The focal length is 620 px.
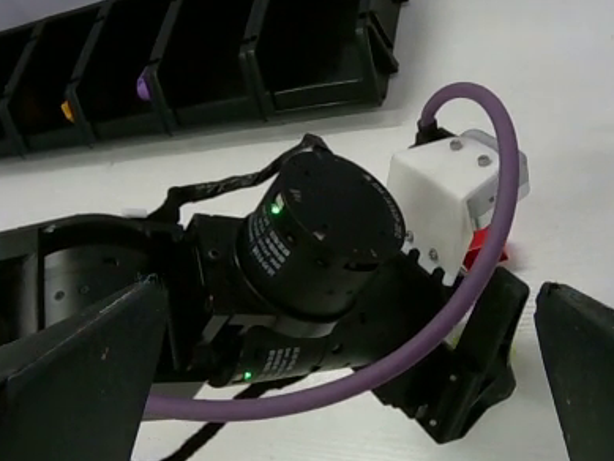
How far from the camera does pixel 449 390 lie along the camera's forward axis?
1.076 feet

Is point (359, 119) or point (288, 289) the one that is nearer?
point (288, 289)

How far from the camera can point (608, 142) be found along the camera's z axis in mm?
443

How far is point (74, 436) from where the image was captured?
0.357 feet

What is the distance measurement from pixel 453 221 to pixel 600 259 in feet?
0.563

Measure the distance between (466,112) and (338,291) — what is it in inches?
12.99

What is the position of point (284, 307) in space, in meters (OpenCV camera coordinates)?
(-0.008, 0.030, 0.244)

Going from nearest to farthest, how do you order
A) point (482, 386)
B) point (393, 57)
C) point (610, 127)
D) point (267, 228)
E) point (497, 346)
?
point (267, 228) → point (497, 346) → point (482, 386) → point (610, 127) → point (393, 57)

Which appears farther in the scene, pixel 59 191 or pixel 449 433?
pixel 59 191

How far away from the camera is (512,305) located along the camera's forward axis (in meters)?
0.303

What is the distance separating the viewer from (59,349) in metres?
0.104

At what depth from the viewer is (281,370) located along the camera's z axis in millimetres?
276

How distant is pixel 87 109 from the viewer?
70.3cm

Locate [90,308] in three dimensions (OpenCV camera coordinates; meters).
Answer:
(-0.044, 0.016, 0.129)

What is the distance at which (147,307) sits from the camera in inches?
5.71

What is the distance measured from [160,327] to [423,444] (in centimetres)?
31.3

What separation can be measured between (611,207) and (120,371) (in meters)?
0.388
